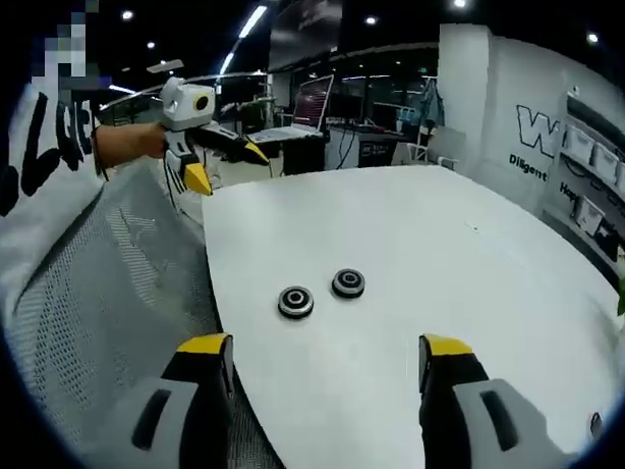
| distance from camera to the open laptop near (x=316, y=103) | 732 millimeters |
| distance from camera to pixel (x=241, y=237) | 390 millimeters |
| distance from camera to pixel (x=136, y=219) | 210 millimeters |
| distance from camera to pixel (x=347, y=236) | 383 millimeters |
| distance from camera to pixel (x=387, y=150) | 2108 millimeters |
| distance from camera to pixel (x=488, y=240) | 355 millimeters |
